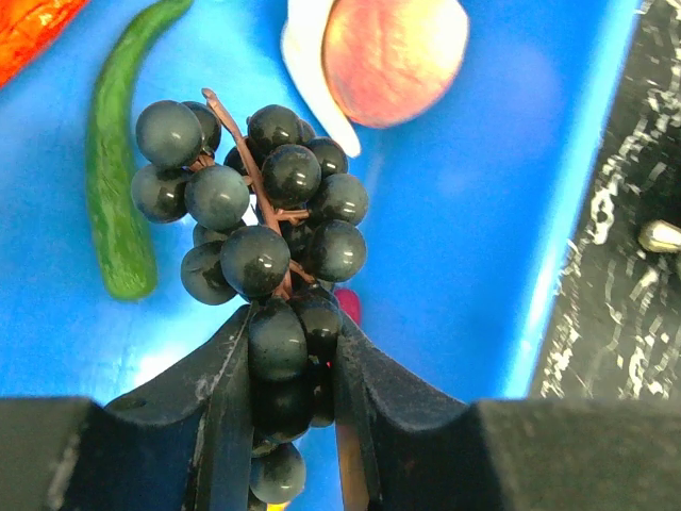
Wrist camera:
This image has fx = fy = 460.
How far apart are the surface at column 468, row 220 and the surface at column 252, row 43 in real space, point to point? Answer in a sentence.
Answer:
The distance from the surface at column 468, row 220 to the surface at column 252, row 43 is 15.1 centimeters.
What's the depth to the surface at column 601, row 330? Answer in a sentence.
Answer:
The surface at column 601, row 330 lies at roughly 40.7 centimeters from the camera.
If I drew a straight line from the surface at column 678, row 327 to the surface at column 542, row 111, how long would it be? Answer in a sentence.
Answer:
The 3D distance between the surface at column 678, row 327 and the surface at column 542, row 111 comes to 35.9 centimeters.
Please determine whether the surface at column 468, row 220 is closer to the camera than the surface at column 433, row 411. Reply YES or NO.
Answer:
NO
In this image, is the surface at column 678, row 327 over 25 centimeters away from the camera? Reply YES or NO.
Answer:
YES
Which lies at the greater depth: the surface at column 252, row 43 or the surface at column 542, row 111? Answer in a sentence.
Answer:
Of the pair the surface at column 252, row 43 and the surface at column 542, row 111, the one farther out is the surface at column 252, row 43.
